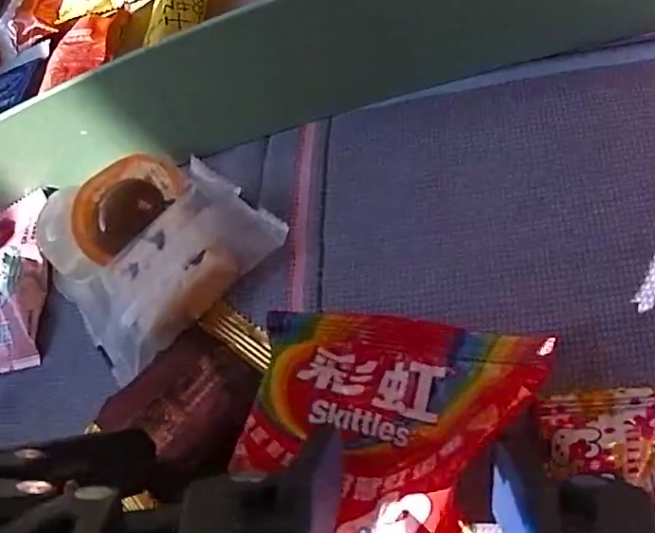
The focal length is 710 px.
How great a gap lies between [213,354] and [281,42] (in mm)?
102

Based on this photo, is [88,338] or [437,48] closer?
[437,48]

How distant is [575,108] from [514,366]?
110 mm

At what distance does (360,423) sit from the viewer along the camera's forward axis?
143 millimetres

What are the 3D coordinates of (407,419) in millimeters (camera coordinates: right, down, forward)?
(16, 31, 140)

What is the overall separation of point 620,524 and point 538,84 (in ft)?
0.580

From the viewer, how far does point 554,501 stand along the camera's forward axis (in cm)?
9.3

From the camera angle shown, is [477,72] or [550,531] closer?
[550,531]

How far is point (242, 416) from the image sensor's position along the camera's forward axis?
0.204m

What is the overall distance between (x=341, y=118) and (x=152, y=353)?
106 millimetres

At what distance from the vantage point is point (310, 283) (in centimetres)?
22.0

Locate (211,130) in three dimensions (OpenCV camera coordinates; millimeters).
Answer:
(-43, -50, 254)

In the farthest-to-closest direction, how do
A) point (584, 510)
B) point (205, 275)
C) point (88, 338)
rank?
point (88, 338)
point (205, 275)
point (584, 510)

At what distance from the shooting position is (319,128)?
0.251 m

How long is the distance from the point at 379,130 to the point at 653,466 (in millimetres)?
145

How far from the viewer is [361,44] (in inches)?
8.76

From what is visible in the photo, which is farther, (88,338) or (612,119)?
(88,338)

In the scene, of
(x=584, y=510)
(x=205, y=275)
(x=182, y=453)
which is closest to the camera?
(x=584, y=510)

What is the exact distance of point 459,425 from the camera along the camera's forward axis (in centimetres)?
13.5

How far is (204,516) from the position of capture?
0.084 meters

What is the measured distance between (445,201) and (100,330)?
0.126 metres

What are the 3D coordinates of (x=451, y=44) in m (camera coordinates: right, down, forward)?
(0.040, -0.074, 0.223)

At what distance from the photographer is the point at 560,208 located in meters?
0.198
